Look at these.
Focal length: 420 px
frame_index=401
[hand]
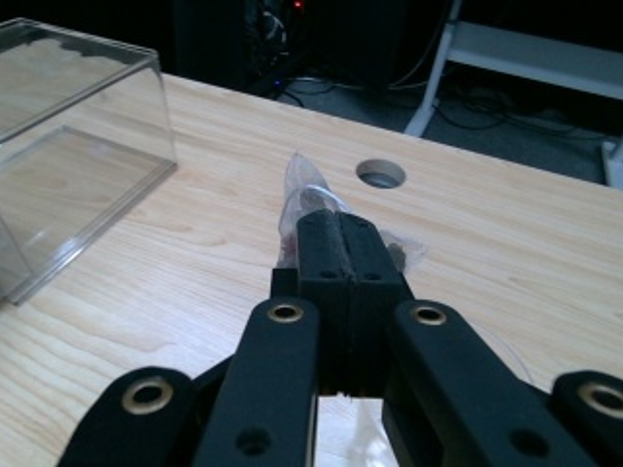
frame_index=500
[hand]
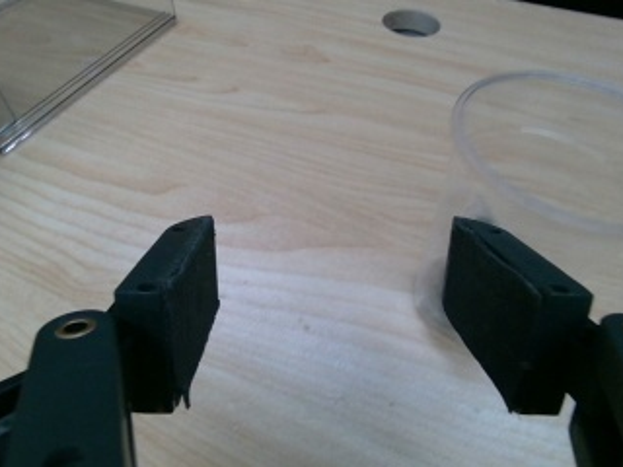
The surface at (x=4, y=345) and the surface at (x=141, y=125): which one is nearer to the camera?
surface at (x=4, y=345)
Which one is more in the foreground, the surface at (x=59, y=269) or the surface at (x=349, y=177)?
surface at (x=59, y=269)
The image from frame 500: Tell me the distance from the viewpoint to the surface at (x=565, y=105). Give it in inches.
5.7
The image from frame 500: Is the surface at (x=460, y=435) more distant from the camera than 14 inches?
no
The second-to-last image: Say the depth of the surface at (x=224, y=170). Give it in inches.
16.2
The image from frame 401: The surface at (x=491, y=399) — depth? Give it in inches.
2.2
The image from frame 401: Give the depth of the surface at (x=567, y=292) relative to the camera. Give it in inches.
13.0
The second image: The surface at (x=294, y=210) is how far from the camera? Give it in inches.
8.9
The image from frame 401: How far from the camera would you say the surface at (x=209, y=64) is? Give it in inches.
61.6
